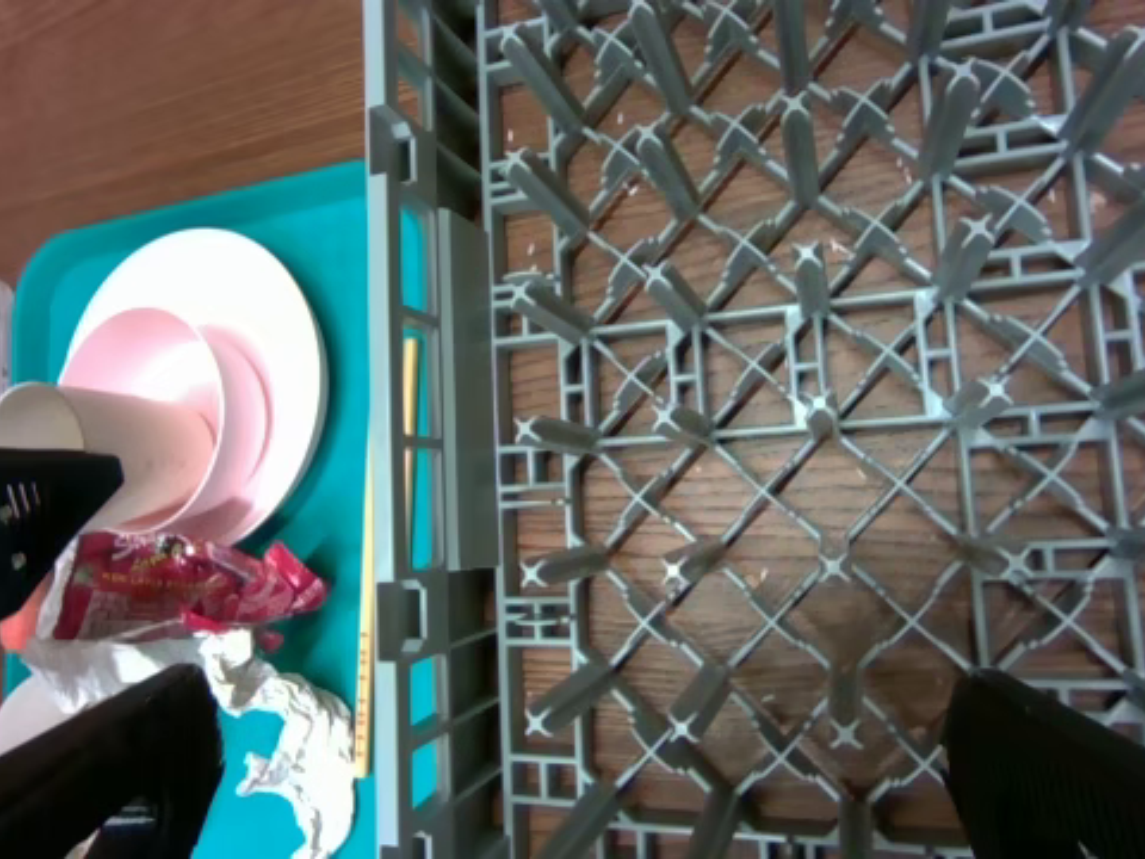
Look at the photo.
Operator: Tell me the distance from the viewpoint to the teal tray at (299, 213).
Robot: 44.1 centimeters
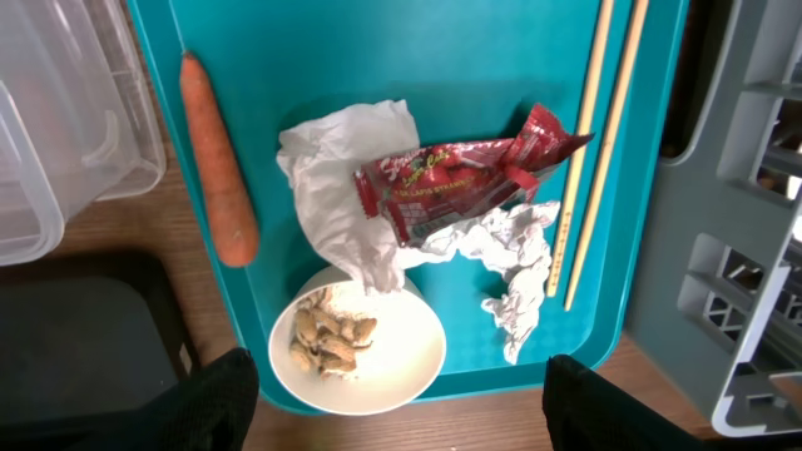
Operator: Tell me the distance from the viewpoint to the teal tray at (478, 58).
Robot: 24.1 centimeters
